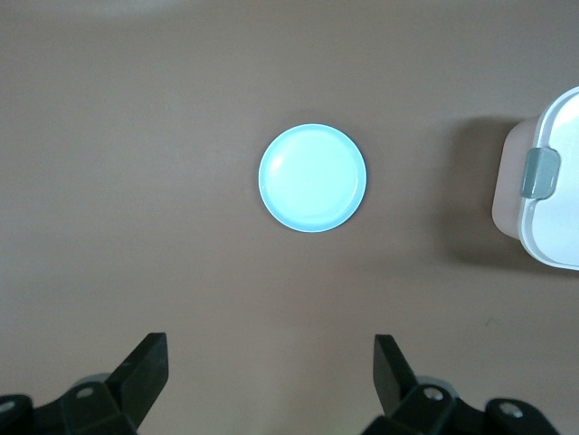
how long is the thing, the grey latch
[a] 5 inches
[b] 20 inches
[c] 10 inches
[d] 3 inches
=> [d] 3 inches
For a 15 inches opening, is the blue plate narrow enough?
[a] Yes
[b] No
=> [a] Yes
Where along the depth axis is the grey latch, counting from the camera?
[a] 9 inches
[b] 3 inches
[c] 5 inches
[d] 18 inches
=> [d] 18 inches
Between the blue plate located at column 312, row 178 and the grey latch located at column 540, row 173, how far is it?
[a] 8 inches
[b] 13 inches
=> [b] 13 inches
